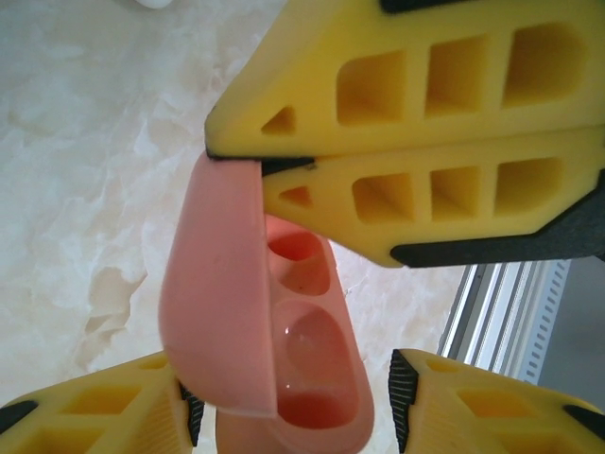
Comparing how far pixel <361, 80> and pixel <327, 276> are from the camera, the farther is pixel <327, 276>.
Behind pixel <528, 244>, at a greater camera distance, sits pixel <596, 277>, by 41.2 centimetres.
Going straight from pixel <20, 245> to pixel <115, 155> covers 7.1 centimetres.
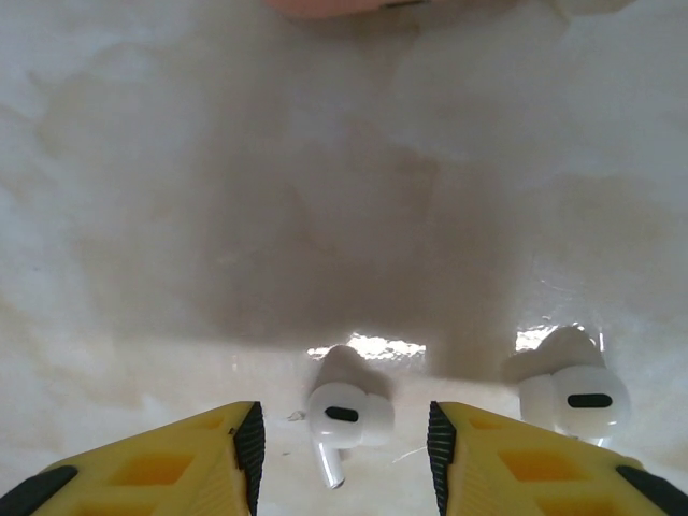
Comparing how far pixel <425, 369> and pixel <56, 381> are from the camera, the farther is pixel <56, 381>.
Going straight from pixel <56, 381> to pixel <357, 357> covers 9.2 centimetres.
